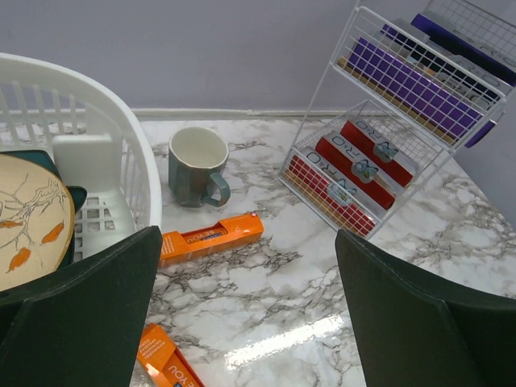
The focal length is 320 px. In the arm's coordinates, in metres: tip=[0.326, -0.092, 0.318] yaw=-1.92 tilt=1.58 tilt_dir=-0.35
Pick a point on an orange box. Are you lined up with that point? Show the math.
Orange box: at (231, 233)
Where the gripper would land, going straight down: (188, 368)
Gap right in the image ≈ 0.036 m
Gap up in the image ≈ 0.175 m
Image right, in the arm's axes = (cos(yaw), sin(yaw)) = (cos(-1.92), sin(-1.92)) = (-0.342, -0.940)
Image up, in the arm's axes = (-sin(yaw), cos(yaw)) = (0.940, -0.342)
Move = gap right × image right + gap up × image up = 0.036 × (-0.342, -0.940) + 0.175 × (0.940, -0.342) = (0.152, -0.094) m
Goal = tip + move = (0.326, -0.092) + (0.152, -0.094) = (0.478, -0.186) m
Distance to move = √(0.152² + (-0.094)²) = 0.179 m
Lined up (within 0.02 m)? 0.179 ≥ 0.02, so no
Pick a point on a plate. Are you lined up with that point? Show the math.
Plate: at (36, 205)
Where the gripper would land, going straight down: (188, 368)
Gap right in the image ≈ -0.201 m
Gap up in the image ≈ 0.145 m
Image right, in the arm's axes = (cos(yaw), sin(yaw)) = (cos(-1.92), sin(-1.92)) = (-0.342, -0.940)
Image up, in the arm's axes = (-sin(yaw), cos(yaw)) = (0.940, -0.342)
Move = gap right × image right + gap up × image up = -0.201 × (-0.342, -0.940) + 0.145 × (0.940, -0.342) = (0.205, 0.139) m
Goal = tip + move = (0.326, -0.092) + (0.205, 0.139) = (0.531, 0.047) m
Distance to move = √(0.205² + 0.139²) = 0.248 m
Lined up (within 0.02 m)? 0.248 ≥ 0.02, so no
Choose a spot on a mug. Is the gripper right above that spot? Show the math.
Mug: at (197, 151)
Where the gripper would land, going straight down: (188, 368)
Gap right in the image ≈ -0.032 m (as if seen from straight overhead; perspective puts the point's pixel right of the landing spot)
Gap up in the image ≈ 0.268 m
Image right, in the arm's axes = (cos(yaw), sin(yaw)) = (cos(-1.92), sin(-1.92)) = (-0.342, -0.940)
Image up, in the arm's axes = (-sin(yaw), cos(yaw)) = (0.940, -0.342)
Move = gap right × image right + gap up × image up = -0.032 × (-0.342, -0.940) + 0.268 × (0.940, -0.342) = (0.263, -0.062) m
Goal = tip + move = (0.326, -0.092) + (0.263, -0.062) = (0.589, -0.154) m
Distance to move = √(0.263² + (-0.062)²) = 0.270 m
Lined up (within 0.02 m)? 0.270 ≥ 0.02, so no
